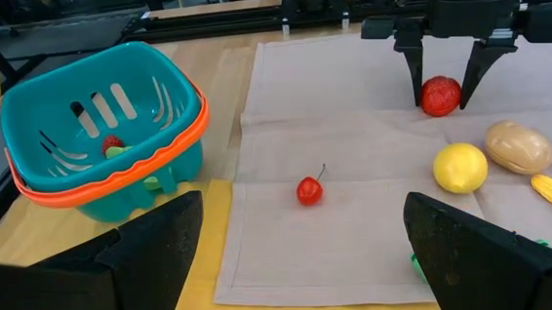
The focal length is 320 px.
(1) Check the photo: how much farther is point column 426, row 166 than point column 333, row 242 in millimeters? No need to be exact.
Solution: about 45mm
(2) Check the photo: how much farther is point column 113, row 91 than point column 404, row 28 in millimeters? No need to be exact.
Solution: about 96mm
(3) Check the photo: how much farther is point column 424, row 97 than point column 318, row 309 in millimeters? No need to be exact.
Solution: about 126mm
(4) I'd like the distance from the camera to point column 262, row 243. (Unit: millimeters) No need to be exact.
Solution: about 277mm
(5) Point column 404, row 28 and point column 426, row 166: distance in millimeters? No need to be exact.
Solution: about 144mm
